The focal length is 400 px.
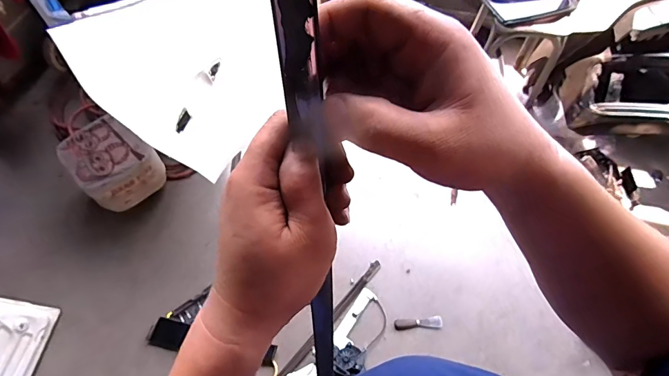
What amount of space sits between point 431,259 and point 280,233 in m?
1.423

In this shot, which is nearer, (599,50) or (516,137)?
(516,137)

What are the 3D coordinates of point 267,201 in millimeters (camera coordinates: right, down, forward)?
(-37, 7, 220)

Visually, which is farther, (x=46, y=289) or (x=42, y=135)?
(x=42, y=135)

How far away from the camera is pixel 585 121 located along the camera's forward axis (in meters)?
1.641

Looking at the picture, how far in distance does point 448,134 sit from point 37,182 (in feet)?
6.706

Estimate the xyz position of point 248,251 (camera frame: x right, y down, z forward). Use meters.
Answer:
(-0.046, 0.034, 0.215)

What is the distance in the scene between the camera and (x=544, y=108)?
1780mm

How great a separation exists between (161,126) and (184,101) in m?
0.092

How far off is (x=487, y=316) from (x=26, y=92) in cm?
215.3

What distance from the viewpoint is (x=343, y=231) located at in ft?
5.183

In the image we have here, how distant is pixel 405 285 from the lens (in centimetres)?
151.2

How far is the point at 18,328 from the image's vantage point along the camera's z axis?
4.292 feet

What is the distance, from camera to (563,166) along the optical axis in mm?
224

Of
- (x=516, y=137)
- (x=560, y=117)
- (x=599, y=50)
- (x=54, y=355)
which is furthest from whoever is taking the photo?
(x=560, y=117)

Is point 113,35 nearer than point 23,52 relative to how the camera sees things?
Yes

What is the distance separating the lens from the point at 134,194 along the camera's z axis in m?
1.540

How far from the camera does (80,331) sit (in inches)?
56.04

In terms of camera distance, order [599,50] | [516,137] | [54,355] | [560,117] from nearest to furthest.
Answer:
[516,137] < [54,355] < [599,50] < [560,117]

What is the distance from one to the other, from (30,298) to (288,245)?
63.36 inches

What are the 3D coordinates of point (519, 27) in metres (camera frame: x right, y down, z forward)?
(0.698, -0.605, 1.482)

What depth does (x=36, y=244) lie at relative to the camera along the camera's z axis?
64.40 inches

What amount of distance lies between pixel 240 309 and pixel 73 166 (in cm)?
143.3
